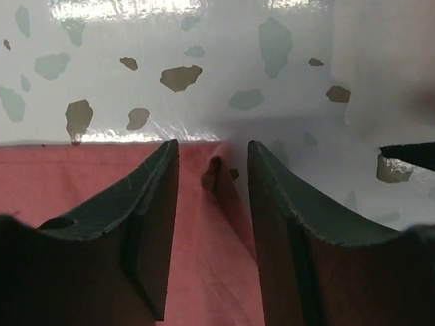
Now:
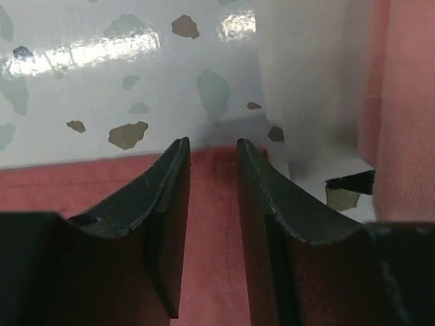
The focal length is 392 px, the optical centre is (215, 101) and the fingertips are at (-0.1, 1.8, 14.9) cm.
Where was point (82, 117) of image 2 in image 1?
[136, 54]
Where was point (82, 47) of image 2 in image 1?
out of view
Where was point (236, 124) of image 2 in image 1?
[294, 79]
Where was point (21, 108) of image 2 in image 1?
[76, 39]
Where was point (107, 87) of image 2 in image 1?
[165, 26]
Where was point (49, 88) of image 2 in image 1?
[106, 22]
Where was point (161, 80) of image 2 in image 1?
[221, 24]
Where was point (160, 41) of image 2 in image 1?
out of view
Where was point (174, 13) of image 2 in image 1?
out of view
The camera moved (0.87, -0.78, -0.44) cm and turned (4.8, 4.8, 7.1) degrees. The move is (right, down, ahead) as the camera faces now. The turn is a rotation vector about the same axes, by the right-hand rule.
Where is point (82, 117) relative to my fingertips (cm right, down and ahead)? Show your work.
Same point in image 1: (136, 54)
Lens distortion: small
With the camera's turn undone = (136, 54) rotated by (-4.8, -4.8, -7.1) degrees = (98, 99)
Disparity in y = 99 - 117 = -18 px
Pixels from centre = 99 - 101 = -2 px
Depth = (focal length · move down - pixels from centre · move ahead) / disparity = (392 · (-0.78) - (-2) · (-0.44)) / (-18) = (-305.76 - 0.88) / (-18) = -306.64 / (-18) = 17.0 cm
Right of the camera = (x - centre x) · depth / focal length = (82 - 215) · 17.0 / 392 = -5.8 cm
Down from the camera = (y - centre y) · depth / focal length = (117 - 101) · 17.0 / 392 = 0.7 cm
From the fingertips = (right, down, depth) - fingertips = (-5.8, 0.7, 17.0) - (-0.1, 1.8, 14.9) = (-5.7, -1.1, 2.1) cm
Would closing now pinch that exact spot? no
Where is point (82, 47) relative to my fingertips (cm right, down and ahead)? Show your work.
Same point in image 1: out of view, so can't triangulate
Depth ≈ 16.2 cm
Right of the camera = (x - centre x) · depth / focal length = (82 - 215) · 16.2 / 392 = -5.5 cm
Down from the camera = (y - centre y) · depth / focal length = (47 - 101) · 16.2 / 392 = -2.2 cm
From the fingertips = (right, down, depth) - fingertips = (-5.5, -2.2, 16.2) - (-0.1, 1.8, 14.9) = (-5.4, -4.0, 1.3) cm
Would closing now pinch that exact spot? no
